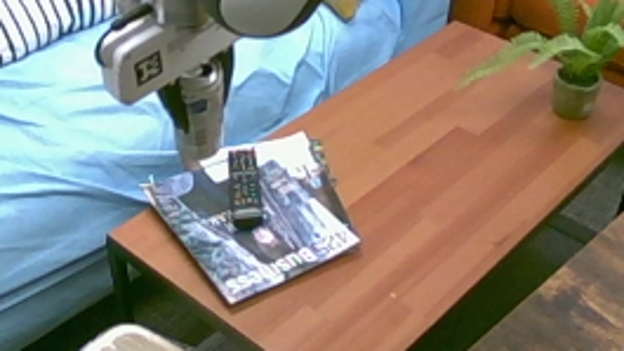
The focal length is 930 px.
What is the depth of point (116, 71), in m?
0.890
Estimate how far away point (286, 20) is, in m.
0.764
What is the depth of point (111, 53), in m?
0.884
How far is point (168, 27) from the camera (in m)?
0.900
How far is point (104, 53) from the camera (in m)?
0.881
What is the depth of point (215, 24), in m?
0.947
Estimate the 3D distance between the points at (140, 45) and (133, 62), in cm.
1.8
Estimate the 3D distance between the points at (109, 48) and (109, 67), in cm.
2.2
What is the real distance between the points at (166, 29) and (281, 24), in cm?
17.4
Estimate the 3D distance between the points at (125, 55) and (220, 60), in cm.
14.1
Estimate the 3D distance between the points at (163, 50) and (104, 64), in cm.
5.9
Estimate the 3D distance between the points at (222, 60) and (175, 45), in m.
0.086
